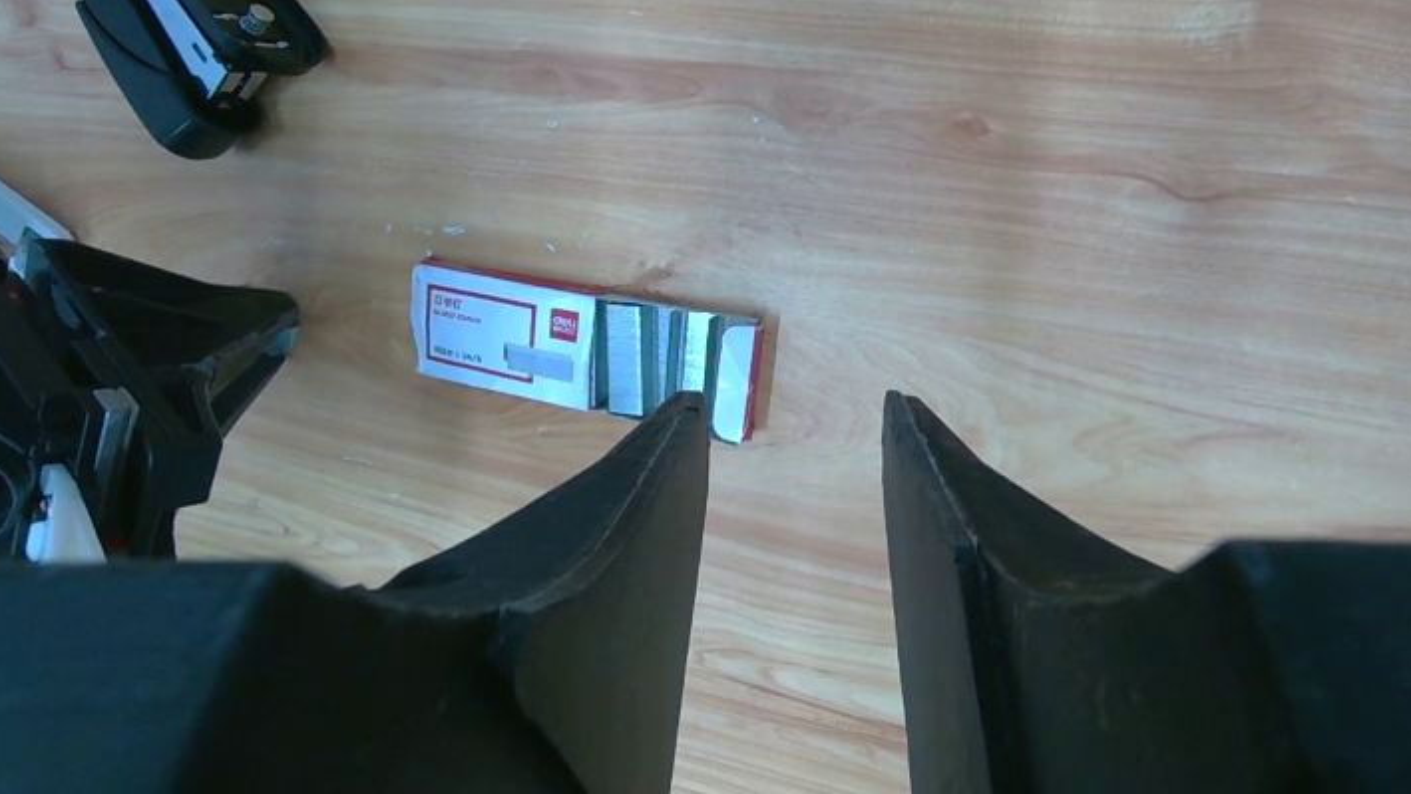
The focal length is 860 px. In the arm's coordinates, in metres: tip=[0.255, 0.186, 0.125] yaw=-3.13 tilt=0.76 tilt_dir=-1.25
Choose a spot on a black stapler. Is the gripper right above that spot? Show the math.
Black stapler: at (196, 18)
Where the gripper would land: (883, 315)
Error right in the image: about -0.224 m
Error up in the image: about 0.095 m
Image right, in the arm's axes = (cos(yaw), sin(yaw)) = (cos(-3.13), sin(-3.13)) = (-1.000, -0.012)
Image up, in the arm's axes = (-sin(yaw), cos(yaw)) = (0.012, -1.000)
Move = error right * image right + error up * image up = -0.224 * (-1.000, -0.012) + 0.095 * (0.012, -1.000) = (0.225, -0.092) m
Goal = tip + move = (0.255, 0.186) + (0.225, -0.092) = (0.480, 0.094) m
Length of the move = sqrt(0.225^2 + (-0.092)^2) = 0.243 m
Lined up (within 0.02 m)? 0.243 >= 0.02, so no
